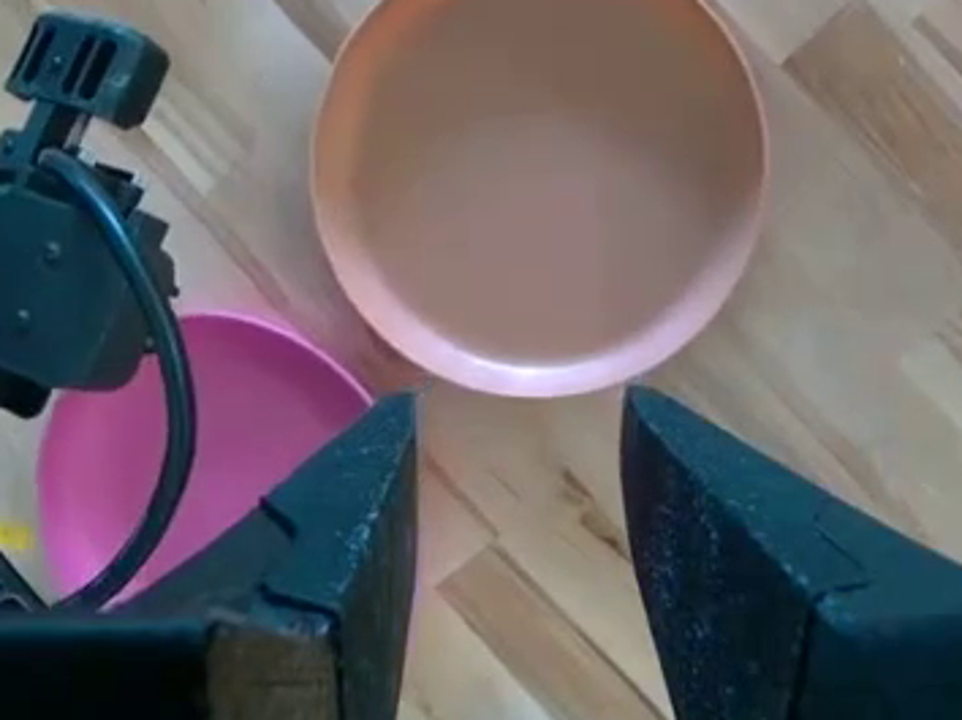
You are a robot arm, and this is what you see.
The range from the camera to the tan-pink plate at pixel (x=539, y=137) is 0.37m.
Relative to my fingers, the tan-pink plate at pixel (x=539, y=137) is on my right.
